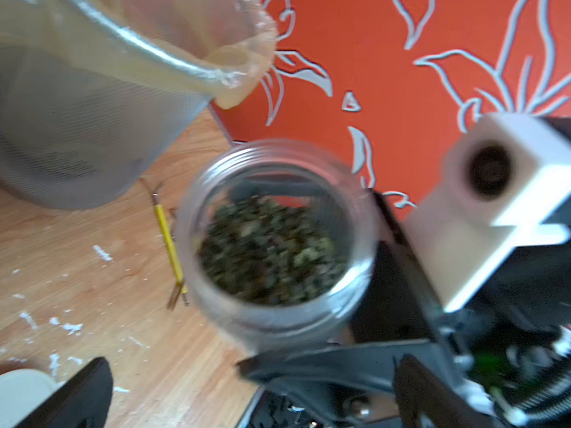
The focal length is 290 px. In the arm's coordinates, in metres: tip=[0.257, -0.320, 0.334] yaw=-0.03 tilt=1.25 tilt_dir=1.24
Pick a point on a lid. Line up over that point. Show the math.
Lid: at (6, 399)
Going straight down, the gripper lands at: (41, 420)
Gap right in the picture: about -0.035 m
Gap up in the picture: about 0.014 m
Picture right, in the arm's axes = (cos(yaw), sin(yaw)) = (cos(-0.03), sin(-0.03)) = (1.000, -0.030)
Picture up, in the arm's axes = (-sin(yaw), cos(yaw)) = (0.030, 1.000)
Move = gap right * picture right + gap up * picture up = -0.035 * (1.000, -0.030) + 0.014 * (0.030, 1.000) = (-0.035, 0.015) m
Target = tip + move = (0.257, -0.320) + (-0.035, 0.015) = (0.222, -0.305) m
Length of the move = sqrt((-0.035)^2 + 0.015^2) = 0.038 m
Lined up before moving (within 0.02 m)? 0.038 >= 0.02, so no
